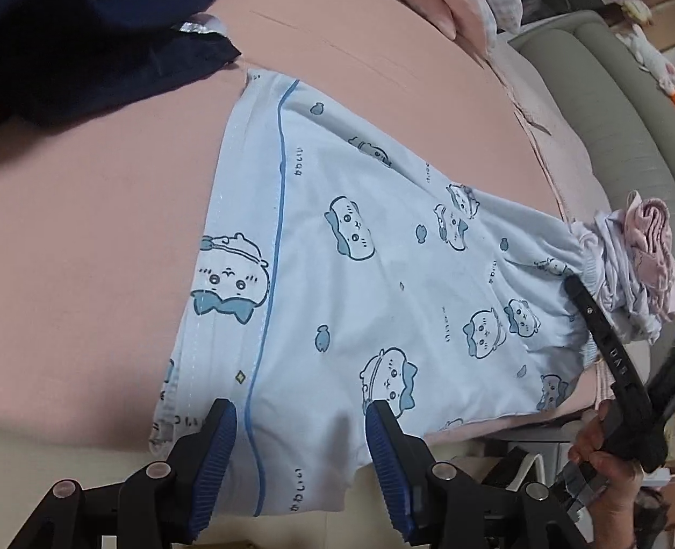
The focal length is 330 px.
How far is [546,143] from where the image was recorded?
666 millimetres

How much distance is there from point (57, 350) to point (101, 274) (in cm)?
3.9

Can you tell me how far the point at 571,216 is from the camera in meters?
0.594

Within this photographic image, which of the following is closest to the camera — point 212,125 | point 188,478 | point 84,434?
point 188,478

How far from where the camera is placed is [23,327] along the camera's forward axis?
0.296 ft

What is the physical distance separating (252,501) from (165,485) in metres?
0.071

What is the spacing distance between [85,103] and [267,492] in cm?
22.0

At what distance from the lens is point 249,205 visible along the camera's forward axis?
0.158 meters

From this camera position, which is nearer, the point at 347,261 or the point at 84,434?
the point at 84,434

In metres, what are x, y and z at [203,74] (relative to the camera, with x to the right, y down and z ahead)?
(-0.084, -0.140, 0.182)

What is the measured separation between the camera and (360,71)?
0.301 metres

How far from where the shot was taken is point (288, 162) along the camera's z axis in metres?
0.176

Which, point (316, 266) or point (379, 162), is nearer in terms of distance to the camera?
point (316, 266)

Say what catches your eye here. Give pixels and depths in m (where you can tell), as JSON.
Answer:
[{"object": "light blue printed pyjama trousers", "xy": [358, 254], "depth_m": 0.179}, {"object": "pink bed sheet", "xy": [78, 211], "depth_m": 0.119}, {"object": "dark navy garment", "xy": [8, 55]}]

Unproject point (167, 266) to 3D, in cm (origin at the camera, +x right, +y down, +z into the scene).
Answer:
(-7.7, -0.5, 13.7)

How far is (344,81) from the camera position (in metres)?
0.276

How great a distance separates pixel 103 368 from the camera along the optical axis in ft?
0.352

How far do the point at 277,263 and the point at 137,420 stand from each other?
9.5 centimetres
